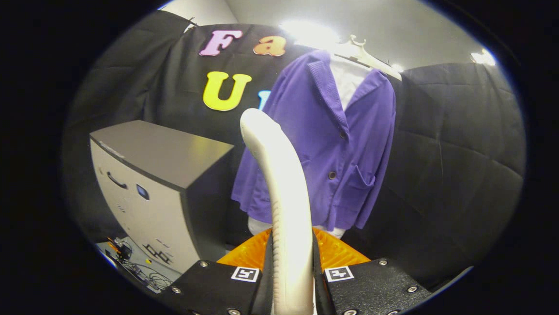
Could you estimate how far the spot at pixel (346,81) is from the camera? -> 14.6 inches.
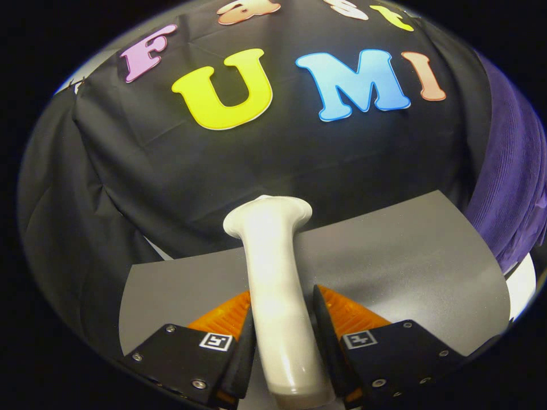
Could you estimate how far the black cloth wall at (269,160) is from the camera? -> 22.2 inches.
